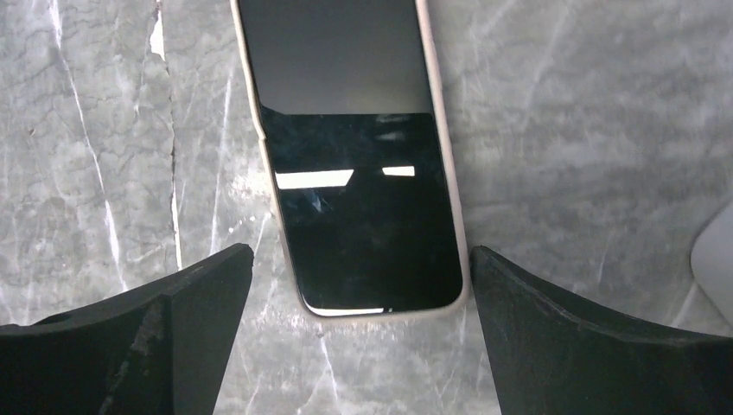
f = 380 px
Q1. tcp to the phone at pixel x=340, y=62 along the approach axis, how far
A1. 5.4 centimeters

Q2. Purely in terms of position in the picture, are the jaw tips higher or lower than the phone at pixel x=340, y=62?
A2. lower

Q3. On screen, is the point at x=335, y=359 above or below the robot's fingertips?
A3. below

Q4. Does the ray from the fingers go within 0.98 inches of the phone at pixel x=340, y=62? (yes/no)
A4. no

